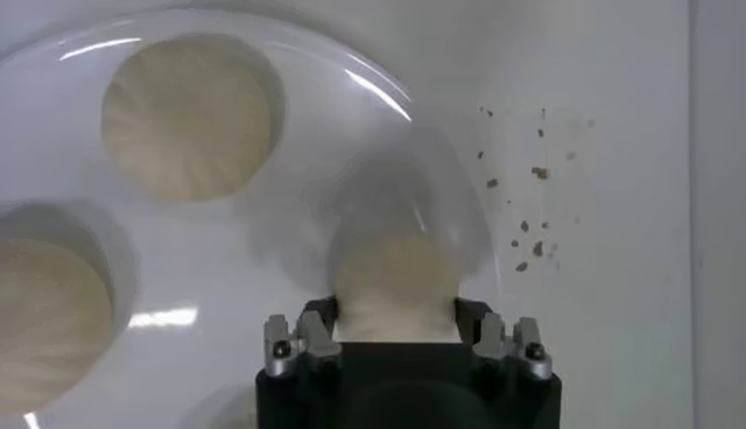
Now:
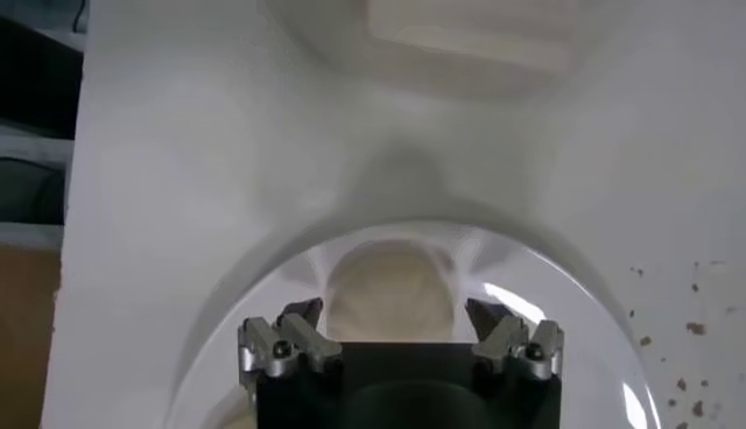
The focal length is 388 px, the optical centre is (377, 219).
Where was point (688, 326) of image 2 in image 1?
[533, 171]
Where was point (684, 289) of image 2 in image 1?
[532, 134]
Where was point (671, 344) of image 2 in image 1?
[518, 187]
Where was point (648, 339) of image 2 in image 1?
[495, 182]
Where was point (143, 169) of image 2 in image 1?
out of view
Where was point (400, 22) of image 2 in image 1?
out of view
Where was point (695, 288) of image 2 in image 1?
[541, 134]
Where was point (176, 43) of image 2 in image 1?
out of view
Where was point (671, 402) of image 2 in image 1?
[514, 243]
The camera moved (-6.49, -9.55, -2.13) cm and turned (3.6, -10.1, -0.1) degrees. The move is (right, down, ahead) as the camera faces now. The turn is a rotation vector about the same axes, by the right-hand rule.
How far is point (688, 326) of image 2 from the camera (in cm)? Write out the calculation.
Match in image 1: (533, 171)
Lens distortion: small
Corrected for the turn = (533, 171) rotated by (-3.6, 10.1, 0.1) degrees = (618, 193)
Parallax in y = 193 - 326 = -133 px
Pixels from centre = 193 - 219 = -26 px
Depth = (focal length · move down - pixels from centre · move ahead) / parallax = (388 · (-9.55) - (-26) · (-2.13)) / (-133) = (-3705.4 - 55.38) / (-133) = -3760.78 / (-133) = 28.3 cm
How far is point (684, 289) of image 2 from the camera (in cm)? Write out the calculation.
Match in image 1: (532, 134)
Lens distortion: small
Corrected for the turn = (532, 134) rotated by (-3.6, 10.1, 0.1) degrees = (616, 153)
Parallax in y = 153 - 289 = -136 px
Pixels from centre = 153 - 219 = -66 px
Depth = (focal length · move down - pixels from centre · move ahead) / parallax = (388 · (-9.55) - (-66) · (-2.13)) / (-136) = (-3705.4 - 140.58) / (-136) = -3845.98 / (-136) = 28.3 cm
